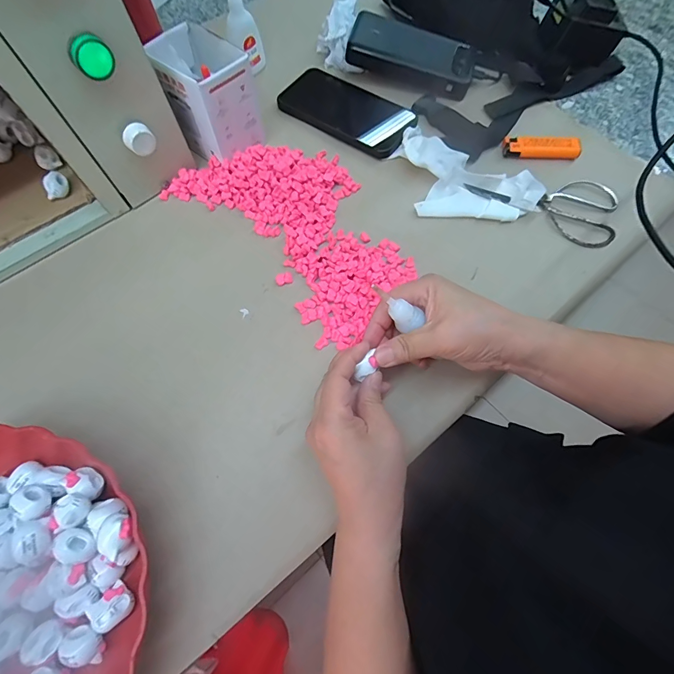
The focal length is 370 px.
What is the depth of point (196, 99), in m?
0.362
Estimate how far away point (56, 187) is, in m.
0.377
